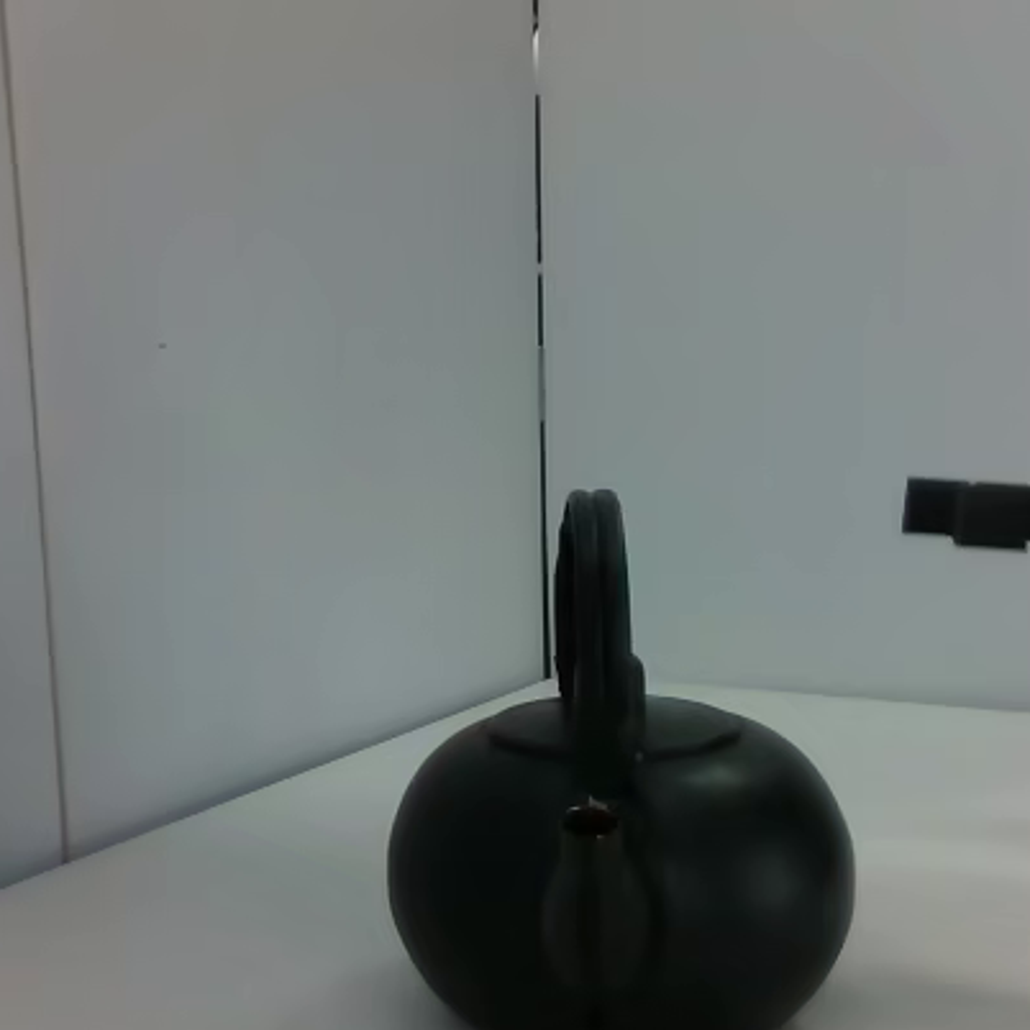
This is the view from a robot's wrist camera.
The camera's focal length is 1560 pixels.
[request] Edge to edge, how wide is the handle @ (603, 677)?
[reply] 21 mm.
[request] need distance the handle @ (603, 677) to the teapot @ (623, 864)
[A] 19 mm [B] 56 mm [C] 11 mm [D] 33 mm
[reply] [B] 56 mm
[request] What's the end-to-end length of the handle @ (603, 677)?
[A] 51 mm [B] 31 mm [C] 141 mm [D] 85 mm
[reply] [D] 85 mm
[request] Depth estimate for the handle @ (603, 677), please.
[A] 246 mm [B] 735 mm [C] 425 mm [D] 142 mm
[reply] [C] 425 mm
